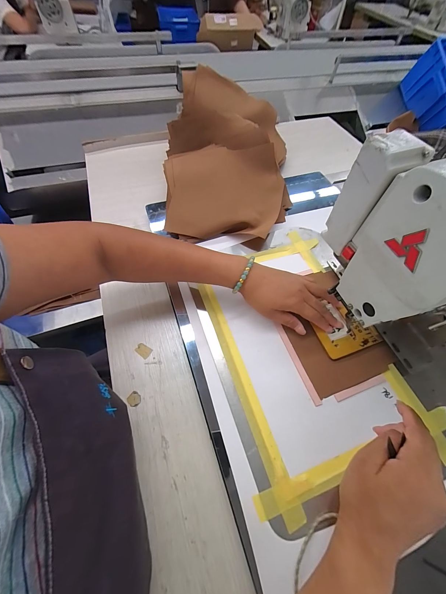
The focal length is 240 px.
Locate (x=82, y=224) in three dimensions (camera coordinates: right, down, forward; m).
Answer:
(-0.187, -0.098, 0.322)

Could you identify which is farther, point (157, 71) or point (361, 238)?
point (157, 71)

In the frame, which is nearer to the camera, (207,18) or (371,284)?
(371,284)

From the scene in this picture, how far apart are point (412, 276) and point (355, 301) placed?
0.09 meters

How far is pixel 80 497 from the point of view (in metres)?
0.18

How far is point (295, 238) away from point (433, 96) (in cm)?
126.6

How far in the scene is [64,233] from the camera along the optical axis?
295 mm

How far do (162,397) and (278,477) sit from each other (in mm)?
178

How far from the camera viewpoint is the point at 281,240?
481 millimetres

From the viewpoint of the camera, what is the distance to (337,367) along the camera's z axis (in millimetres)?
351

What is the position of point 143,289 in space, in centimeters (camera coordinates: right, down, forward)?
(-14.2, -1.5, 43.4)

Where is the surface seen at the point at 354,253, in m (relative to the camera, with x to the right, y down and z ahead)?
(0.156, -0.051, 0.276)

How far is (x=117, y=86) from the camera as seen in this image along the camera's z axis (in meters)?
0.88

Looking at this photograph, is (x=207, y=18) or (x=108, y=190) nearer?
(x=108, y=190)

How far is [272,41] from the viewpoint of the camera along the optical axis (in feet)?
5.70

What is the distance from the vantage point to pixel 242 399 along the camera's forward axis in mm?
330

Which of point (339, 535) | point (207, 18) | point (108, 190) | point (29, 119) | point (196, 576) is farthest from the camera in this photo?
point (207, 18)

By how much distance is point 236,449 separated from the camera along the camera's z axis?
30.2 centimetres

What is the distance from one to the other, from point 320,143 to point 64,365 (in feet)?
2.92

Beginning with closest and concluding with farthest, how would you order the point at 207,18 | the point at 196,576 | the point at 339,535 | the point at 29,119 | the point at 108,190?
the point at 339,535
the point at 196,576
the point at 108,190
the point at 29,119
the point at 207,18

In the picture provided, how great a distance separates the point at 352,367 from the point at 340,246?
18.2cm

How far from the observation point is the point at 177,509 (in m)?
0.29

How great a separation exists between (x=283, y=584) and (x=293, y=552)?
0.03 m
